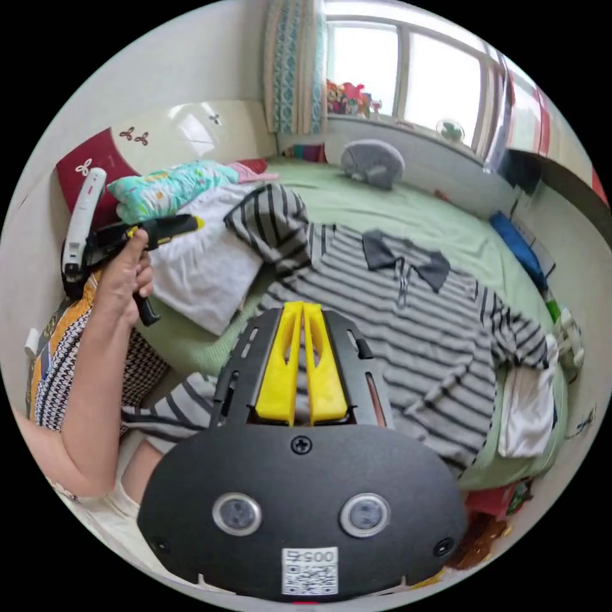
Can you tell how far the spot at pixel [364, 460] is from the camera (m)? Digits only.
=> 0.04
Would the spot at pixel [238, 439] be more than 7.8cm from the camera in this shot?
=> Nope.
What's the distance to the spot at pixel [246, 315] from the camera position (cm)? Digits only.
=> 32
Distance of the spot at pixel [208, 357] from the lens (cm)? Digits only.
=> 29
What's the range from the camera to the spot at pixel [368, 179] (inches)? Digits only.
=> 34
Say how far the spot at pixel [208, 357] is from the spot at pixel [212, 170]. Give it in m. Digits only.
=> 0.72
